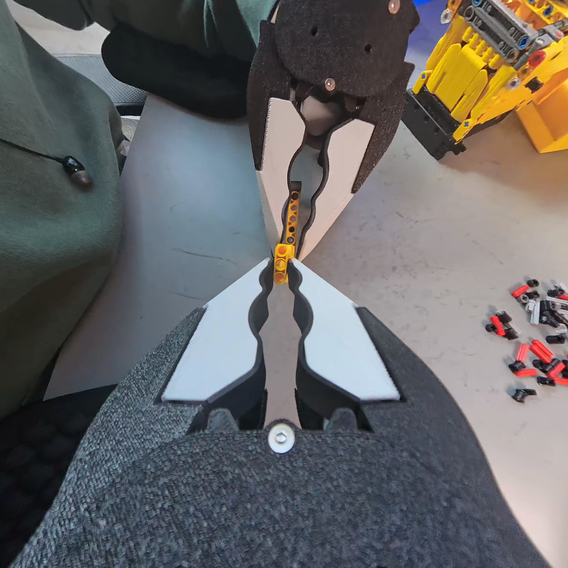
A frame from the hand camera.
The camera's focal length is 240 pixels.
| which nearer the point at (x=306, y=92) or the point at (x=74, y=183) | The point at (x=306, y=92). |
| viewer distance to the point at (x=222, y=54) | 0.24 m. |
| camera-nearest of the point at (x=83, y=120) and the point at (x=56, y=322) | The point at (x=56, y=322). |
